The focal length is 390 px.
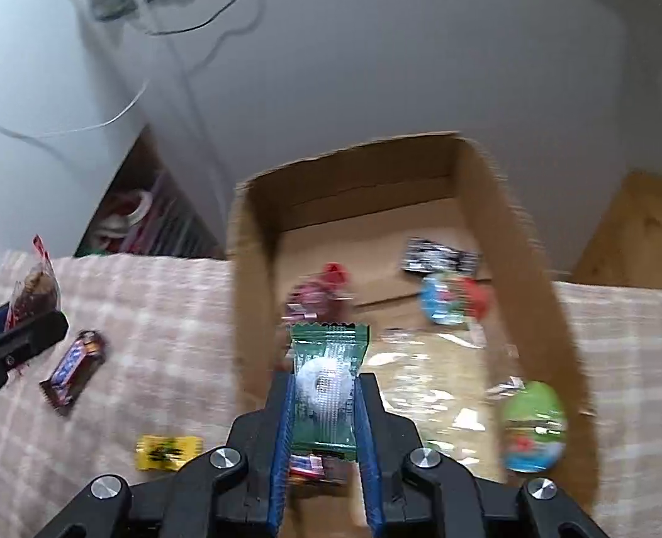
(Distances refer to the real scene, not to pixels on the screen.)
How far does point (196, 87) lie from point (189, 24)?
134 millimetres

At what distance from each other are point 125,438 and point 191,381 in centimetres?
7.5

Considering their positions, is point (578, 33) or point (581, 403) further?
point (578, 33)

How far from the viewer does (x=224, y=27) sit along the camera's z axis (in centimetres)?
50.7

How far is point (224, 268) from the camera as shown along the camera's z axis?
0.311 meters

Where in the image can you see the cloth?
(160,329)

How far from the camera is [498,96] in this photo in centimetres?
53.4

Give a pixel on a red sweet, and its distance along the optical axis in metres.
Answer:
[317, 294], 0.228 metres

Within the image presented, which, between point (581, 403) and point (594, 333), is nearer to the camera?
point (581, 403)

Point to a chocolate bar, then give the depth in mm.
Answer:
(75, 373), 266 mm

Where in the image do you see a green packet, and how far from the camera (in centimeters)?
(325, 392), 12.3 centimeters

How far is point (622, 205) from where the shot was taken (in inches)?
23.99

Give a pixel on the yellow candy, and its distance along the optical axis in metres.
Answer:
(167, 452), 0.229 metres

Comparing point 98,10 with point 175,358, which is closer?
point 175,358

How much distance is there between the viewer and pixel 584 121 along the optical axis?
20.65 inches

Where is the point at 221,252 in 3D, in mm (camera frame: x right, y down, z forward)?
(-323, -52, 1117)

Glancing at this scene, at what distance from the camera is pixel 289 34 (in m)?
0.510

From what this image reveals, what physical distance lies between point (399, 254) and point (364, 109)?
42.2 cm

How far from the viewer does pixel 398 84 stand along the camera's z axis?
1.831ft

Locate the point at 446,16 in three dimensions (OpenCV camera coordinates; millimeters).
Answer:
(162, -353, 439)

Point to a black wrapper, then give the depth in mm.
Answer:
[437, 257], 259 mm

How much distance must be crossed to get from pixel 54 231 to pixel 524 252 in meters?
0.634

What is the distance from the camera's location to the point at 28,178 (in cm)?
44.1
